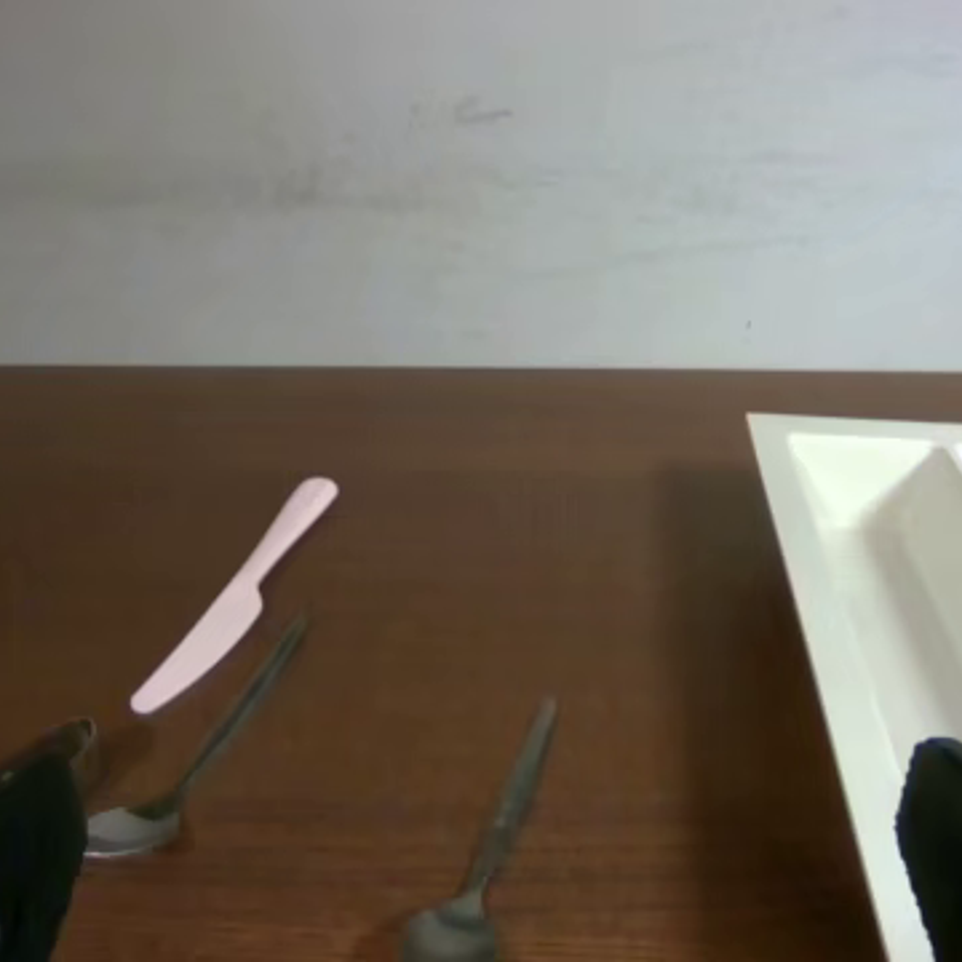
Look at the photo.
If the image is read out row by row starting from the top, is the spoon near (134, 829) reached before the pink knife near (236, 610)?

No

After rotating this photo by 360 degrees, is the spoon near (134, 829) to the right or left of the utensil handle near (313, 495)?

Left

Moving the spoon near (134, 829) and the utensil handle near (313, 495) only sideways so that one eclipses the other as seen from the camera, which gets eclipsed, the utensil handle near (313, 495) or the spoon near (134, 829)?

The utensil handle

After a quarter turn to the right, which edge would the spoon near (134, 829) be closer to, the bottom or top?

Top

Pushed sideways the short way to the frame's border, which border does the utensil handle near (313, 495) hit, left or right?

Left

